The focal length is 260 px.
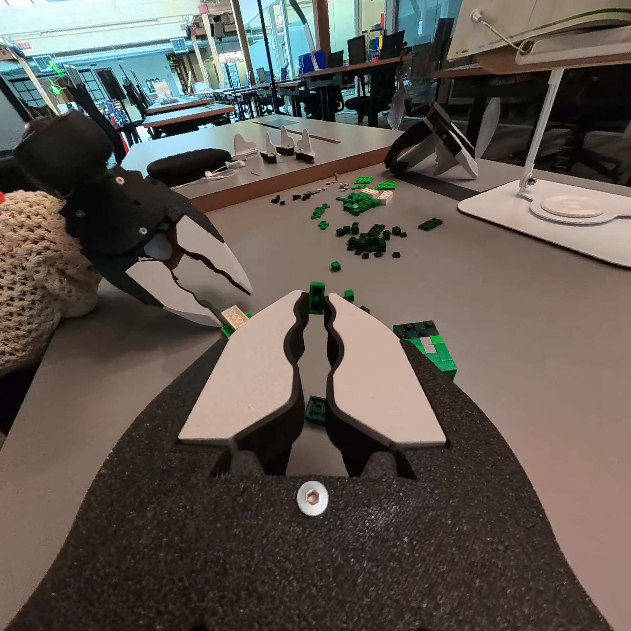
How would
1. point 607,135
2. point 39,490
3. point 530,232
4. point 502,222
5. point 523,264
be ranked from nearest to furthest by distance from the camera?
point 39,490 → point 523,264 → point 530,232 → point 502,222 → point 607,135

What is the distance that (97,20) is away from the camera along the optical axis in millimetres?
4629

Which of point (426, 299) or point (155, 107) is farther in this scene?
point (155, 107)

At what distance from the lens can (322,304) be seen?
138 mm

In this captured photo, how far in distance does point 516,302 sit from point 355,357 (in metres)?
0.23

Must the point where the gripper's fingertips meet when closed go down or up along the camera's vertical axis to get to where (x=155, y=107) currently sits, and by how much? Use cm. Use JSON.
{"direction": "up", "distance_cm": 230.9}

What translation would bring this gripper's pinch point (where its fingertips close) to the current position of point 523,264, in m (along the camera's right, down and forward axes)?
(0.219, -0.044, 0.136)

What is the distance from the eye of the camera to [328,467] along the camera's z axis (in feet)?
0.53

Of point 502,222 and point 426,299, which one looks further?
point 502,222

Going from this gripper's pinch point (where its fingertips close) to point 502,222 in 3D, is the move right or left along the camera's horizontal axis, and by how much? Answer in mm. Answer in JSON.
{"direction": "right", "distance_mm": 239}

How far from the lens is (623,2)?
0.721 ft

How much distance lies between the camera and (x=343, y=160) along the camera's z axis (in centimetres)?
57.7

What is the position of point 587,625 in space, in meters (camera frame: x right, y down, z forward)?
(0.040, 0.046, 0.039)

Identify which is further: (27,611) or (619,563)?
(619,563)

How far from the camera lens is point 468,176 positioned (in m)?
0.48

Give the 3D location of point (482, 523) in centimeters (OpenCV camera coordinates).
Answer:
(2.9, 3.6, 4.7)

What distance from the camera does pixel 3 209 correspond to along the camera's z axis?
0.23m

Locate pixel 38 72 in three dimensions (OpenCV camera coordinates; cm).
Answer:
(-485.4, -425.5, 464.1)

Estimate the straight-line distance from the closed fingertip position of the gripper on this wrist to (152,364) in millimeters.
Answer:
188

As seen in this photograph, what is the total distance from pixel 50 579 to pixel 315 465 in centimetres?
13.8

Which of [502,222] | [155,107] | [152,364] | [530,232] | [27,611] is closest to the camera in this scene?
[27,611]

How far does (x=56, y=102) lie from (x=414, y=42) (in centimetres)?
586.5

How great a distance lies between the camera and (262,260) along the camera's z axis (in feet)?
1.17

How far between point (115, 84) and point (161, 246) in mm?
4672

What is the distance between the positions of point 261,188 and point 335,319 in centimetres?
52.1

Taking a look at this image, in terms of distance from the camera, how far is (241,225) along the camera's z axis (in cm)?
45.2

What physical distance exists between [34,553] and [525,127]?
446.7 cm
